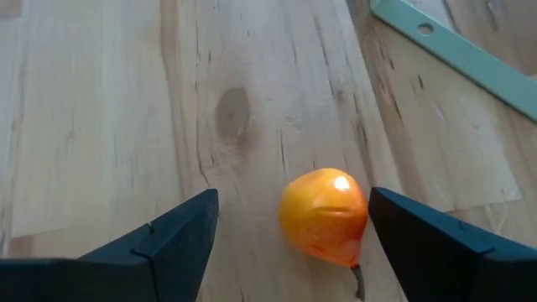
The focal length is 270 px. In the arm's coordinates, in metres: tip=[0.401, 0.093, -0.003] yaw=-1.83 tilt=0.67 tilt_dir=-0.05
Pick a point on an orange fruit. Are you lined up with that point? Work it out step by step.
Orange fruit: pixel (325, 215)
Where the gripper would land if lowered straight down: (300, 197)
Offset right in the image ≈ 0.008 m
Offset up in the image ≈ -0.008 m
Image right, in the arm's axes = (cos(yaw), sin(yaw)) = (cos(-1.83), sin(-1.83)) = (-0.256, -0.967)
Image up, in the arm's axes = (-sin(yaw), cos(yaw)) = (0.967, -0.256)
Move = offset right · image right + offset up · image up = 0.008 · (-0.256, -0.967) + (-0.008) · (0.967, -0.256) = (-0.010, -0.006) m
Goal = tip + move = (0.401, 0.093) + (-0.010, -0.006) = (0.391, 0.087) m
Distance to move = √((-0.010)² + (-0.006)²) = 0.012 m
Lined up (within 0.02 m)? 0.012 < 0.02, so yes
